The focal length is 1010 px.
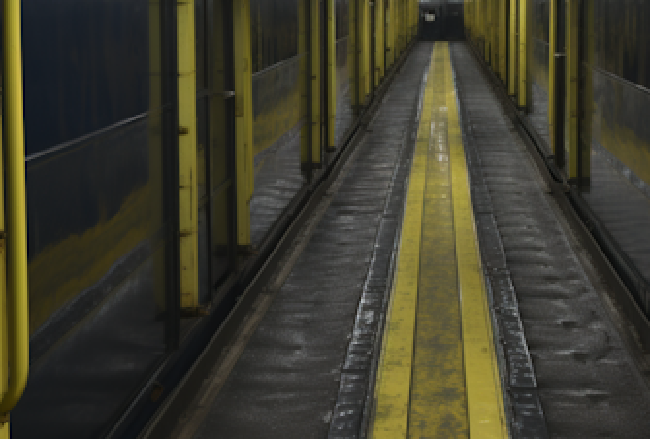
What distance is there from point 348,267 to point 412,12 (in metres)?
33.7

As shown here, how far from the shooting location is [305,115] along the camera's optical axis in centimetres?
1107

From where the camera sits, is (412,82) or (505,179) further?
(412,82)

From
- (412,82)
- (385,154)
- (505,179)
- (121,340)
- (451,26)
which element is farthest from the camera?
(451,26)

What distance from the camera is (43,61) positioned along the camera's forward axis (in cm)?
360

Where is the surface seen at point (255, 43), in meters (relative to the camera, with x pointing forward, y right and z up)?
(7.64, -0.52, 1.32)

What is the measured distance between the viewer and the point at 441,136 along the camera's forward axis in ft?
52.9

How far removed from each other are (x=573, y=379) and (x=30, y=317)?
3.32m

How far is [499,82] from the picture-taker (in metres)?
22.7

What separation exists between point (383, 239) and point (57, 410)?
5.64 metres

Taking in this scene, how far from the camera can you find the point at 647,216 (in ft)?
21.7

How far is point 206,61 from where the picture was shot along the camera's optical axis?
20.9 ft

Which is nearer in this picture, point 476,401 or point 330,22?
point 476,401

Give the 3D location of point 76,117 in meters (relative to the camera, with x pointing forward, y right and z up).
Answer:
(3.97, -0.94, 0.39)

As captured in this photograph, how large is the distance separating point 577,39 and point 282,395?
581 centimetres

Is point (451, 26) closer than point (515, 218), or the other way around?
point (515, 218)

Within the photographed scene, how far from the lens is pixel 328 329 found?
22.4ft

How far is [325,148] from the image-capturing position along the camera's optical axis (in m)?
12.5

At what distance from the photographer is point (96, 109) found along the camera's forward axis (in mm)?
4210

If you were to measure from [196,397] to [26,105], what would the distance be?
268cm

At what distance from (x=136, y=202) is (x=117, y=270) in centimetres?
40

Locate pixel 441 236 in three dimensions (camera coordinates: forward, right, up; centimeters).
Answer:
(935, 108, -15)

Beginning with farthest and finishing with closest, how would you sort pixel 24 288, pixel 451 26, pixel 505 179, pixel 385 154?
pixel 451 26 → pixel 385 154 → pixel 505 179 → pixel 24 288
